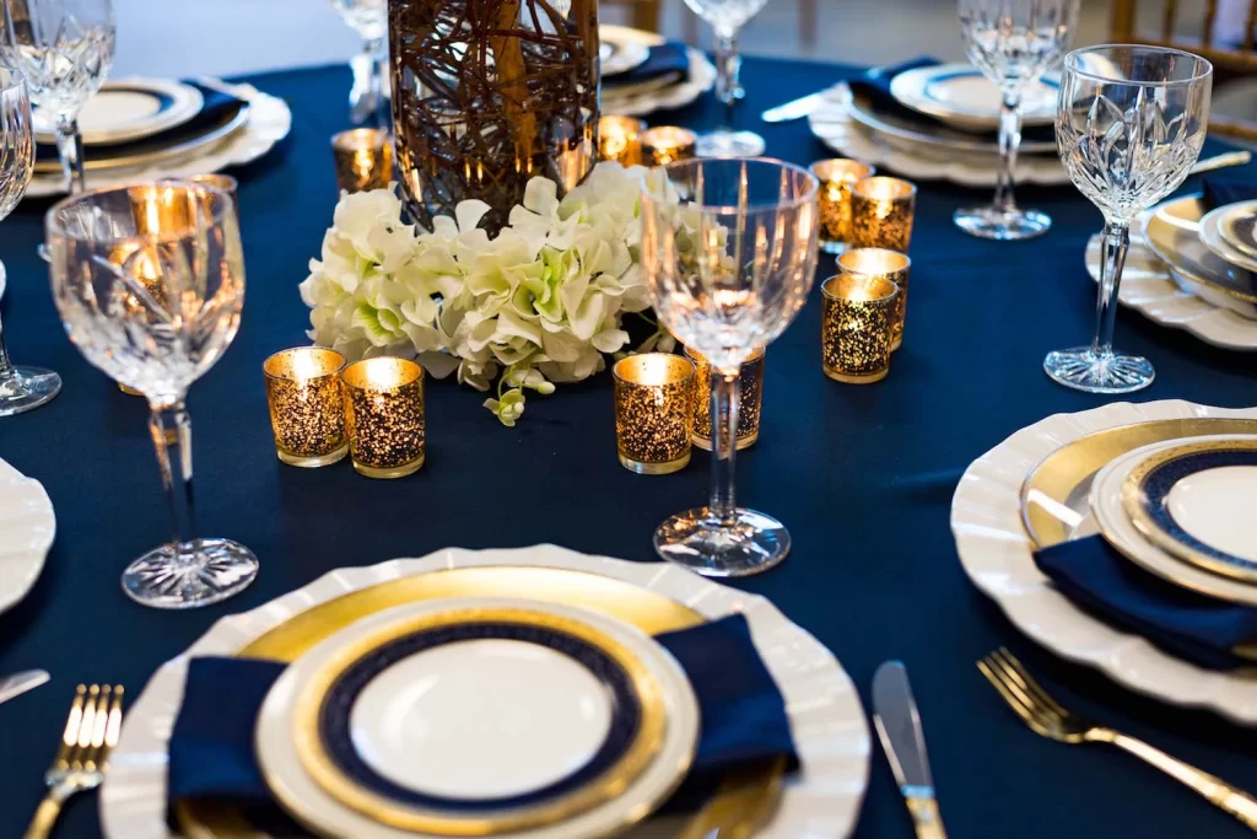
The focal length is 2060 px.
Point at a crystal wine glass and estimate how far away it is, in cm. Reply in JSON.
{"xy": [158, 344], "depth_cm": 103.1}
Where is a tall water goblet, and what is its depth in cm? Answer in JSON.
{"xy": [728, 321], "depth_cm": 104.9}
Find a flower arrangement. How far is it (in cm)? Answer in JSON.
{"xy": [486, 284], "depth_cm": 123.7}
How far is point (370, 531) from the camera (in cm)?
112.5
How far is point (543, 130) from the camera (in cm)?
131.7
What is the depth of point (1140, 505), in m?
1.048
